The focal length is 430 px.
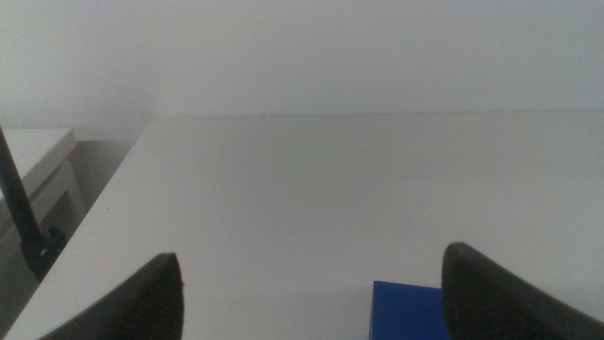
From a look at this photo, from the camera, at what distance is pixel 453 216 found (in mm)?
412

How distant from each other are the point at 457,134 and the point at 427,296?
0.374 meters

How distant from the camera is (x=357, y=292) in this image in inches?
12.86

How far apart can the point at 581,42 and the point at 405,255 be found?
17.81 inches

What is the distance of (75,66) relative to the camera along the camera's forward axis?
60.7cm

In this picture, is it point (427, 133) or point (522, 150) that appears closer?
point (522, 150)

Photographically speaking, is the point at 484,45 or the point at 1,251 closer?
the point at 1,251

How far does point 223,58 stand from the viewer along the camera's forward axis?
60.2 cm

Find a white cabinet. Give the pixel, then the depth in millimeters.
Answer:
(39, 179), 522 millimeters

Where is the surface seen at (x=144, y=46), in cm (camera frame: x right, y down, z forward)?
(-22.4, -17.4, 59.4)

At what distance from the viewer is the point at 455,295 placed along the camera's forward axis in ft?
0.356

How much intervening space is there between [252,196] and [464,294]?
0.360 m

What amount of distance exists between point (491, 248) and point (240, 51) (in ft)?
1.357

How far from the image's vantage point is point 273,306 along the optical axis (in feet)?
1.038

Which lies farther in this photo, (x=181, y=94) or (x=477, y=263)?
(x=181, y=94)

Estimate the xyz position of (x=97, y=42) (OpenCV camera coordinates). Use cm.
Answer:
(-28.8, -17.9, 59.1)

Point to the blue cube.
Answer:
(406, 310)

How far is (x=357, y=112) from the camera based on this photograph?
64.4 centimetres

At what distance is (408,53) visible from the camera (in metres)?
0.601
